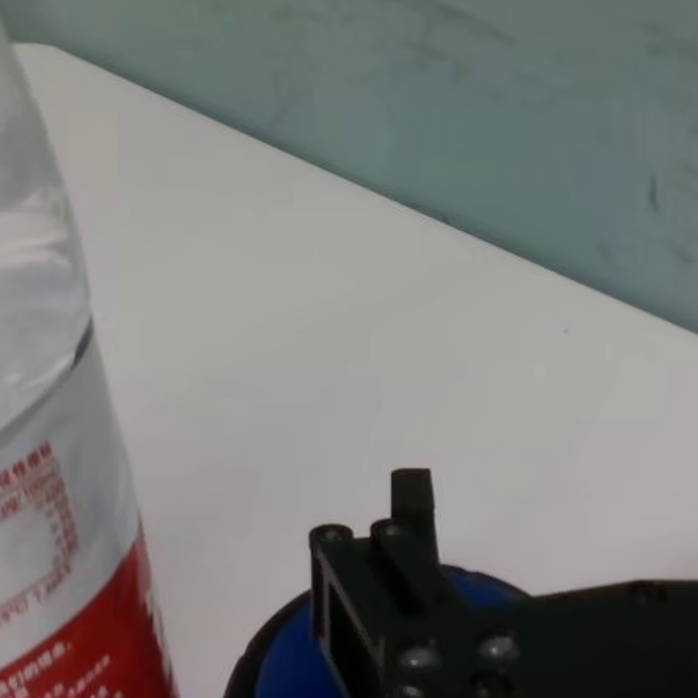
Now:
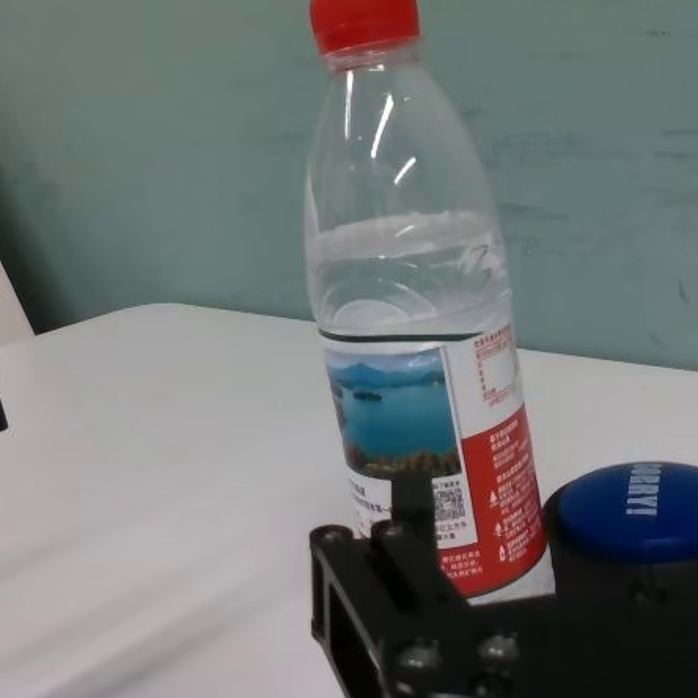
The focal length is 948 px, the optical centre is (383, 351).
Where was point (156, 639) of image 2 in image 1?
out of view
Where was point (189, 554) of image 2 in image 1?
out of view
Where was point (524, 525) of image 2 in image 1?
out of view
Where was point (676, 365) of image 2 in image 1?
[626, 295]
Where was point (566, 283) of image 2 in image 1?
[500, 143]
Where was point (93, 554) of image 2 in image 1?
out of view
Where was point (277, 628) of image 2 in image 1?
out of view
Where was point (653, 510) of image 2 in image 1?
out of view
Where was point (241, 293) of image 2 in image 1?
[124, 55]
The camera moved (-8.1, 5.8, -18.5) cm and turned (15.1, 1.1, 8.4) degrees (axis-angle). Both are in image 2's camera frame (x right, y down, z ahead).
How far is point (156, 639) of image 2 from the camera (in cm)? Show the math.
In image 1: out of view, so can't triangulate
Depth by eye ≈ 37.8 cm
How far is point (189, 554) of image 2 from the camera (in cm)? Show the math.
In image 1: out of view, so can't triangulate
Depth by eye ≈ 44.4 cm
